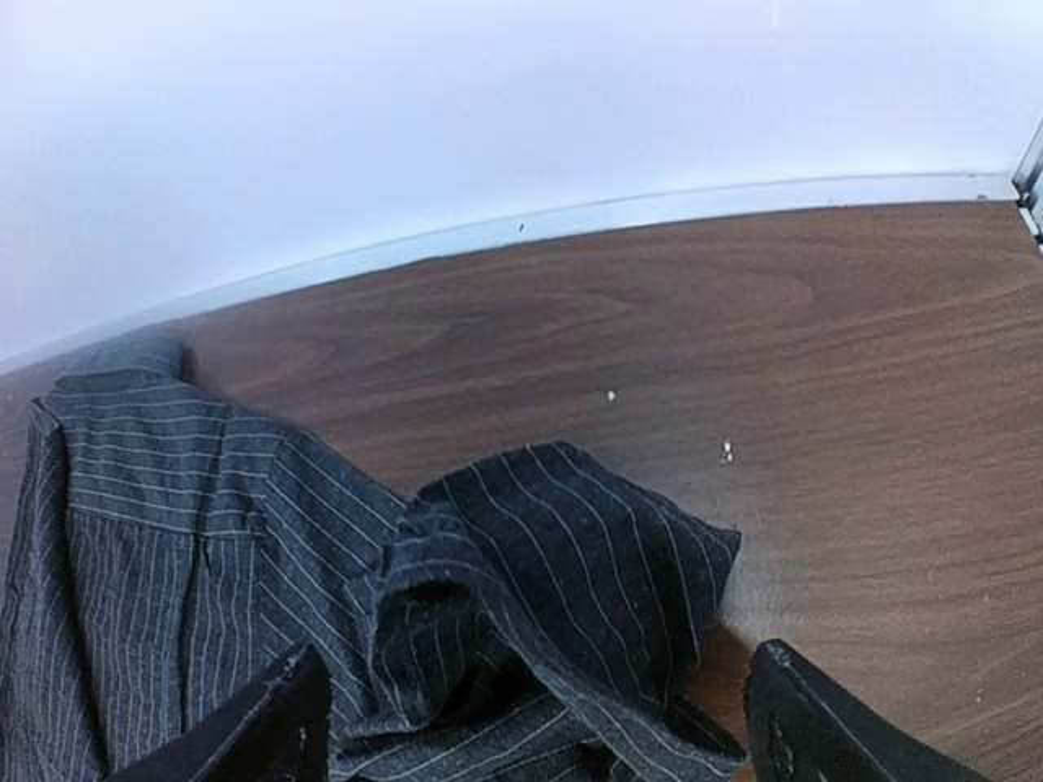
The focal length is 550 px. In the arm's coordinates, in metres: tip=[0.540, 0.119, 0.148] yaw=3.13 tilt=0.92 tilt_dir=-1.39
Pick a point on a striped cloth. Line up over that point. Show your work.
Striped cloth: at (509, 623)
Going straight down, the gripper lands at: (581, 674)
Error right in the image ≈ -0.014 m
Error up in the image ≈ 0.014 m
Image right, in the arm's axes = (cos(yaw), sin(yaw)) = (cos(3.13), sin(3.13)) = (-1.000, 0.012)
Image up, in the arm's axes = (-sin(yaw), cos(yaw)) = (-0.012, -1.000)
Move = error right * image right + error up * image up = -0.014 * (-1.000, 0.012) + 0.014 * (-0.012, -1.000) = (0.014, -0.014) m
Goal = tip + move = (0.540, 0.119) + (0.014, -0.014) = (0.554, 0.105) m
Length of the move = sqrt(0.014^2 + (-0.014)^2) = 0.01980 m
Lined up before moving (within 0.02 m)? 0.01980 < 0.02, so yes
